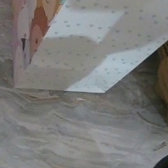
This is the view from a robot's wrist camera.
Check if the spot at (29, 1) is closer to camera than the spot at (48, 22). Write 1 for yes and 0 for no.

0

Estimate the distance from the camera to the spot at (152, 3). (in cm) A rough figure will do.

25

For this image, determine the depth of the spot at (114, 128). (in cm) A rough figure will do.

38

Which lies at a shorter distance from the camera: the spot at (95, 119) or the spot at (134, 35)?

spot at (134, 35)

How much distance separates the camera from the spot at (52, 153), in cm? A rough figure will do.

33

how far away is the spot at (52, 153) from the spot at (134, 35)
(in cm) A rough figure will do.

15

